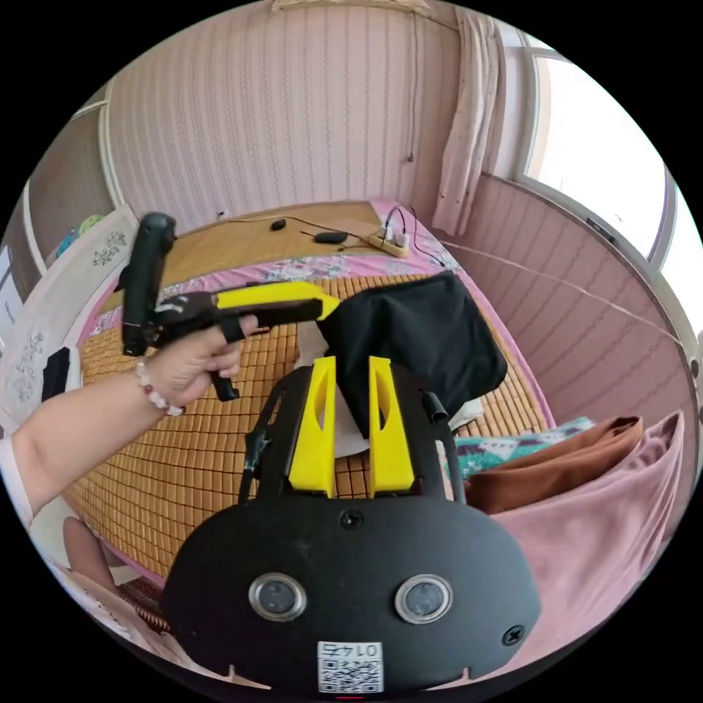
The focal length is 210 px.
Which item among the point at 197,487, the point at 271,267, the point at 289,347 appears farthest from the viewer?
the point at 271,267

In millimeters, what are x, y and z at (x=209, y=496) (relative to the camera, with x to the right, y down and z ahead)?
(-278, 264, 282)

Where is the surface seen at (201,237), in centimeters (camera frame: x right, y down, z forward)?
(-114.6, -90.6, 111.6)

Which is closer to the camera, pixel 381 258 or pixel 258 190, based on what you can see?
pixel 381 258

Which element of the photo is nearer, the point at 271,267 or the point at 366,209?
the point at 271,267

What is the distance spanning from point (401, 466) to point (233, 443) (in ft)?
1.326

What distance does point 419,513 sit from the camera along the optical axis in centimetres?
4.4

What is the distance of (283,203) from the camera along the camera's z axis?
1.350 meters

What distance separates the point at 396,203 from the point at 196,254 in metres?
1.505

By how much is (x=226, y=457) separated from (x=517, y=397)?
0.658 m

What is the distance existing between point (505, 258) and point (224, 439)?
5.769ft

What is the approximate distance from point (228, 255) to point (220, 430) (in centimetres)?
95.9

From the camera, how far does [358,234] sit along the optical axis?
0.965 metres

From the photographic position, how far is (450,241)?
1.550m

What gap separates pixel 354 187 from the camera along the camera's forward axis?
129.1 cm

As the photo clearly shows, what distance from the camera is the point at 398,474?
0.198 ft

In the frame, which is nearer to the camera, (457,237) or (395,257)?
(395,257)

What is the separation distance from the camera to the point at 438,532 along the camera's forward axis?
3.9cm

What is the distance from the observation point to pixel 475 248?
4.470ft

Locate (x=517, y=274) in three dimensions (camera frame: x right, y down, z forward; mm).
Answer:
(1097, -566, 1052)

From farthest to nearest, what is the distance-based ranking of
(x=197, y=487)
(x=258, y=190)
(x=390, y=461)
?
(x=258, y=190), (x=197, y=487), (x=390, y=461)

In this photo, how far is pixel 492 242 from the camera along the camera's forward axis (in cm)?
117.1

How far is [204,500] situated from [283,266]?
0.828 metres
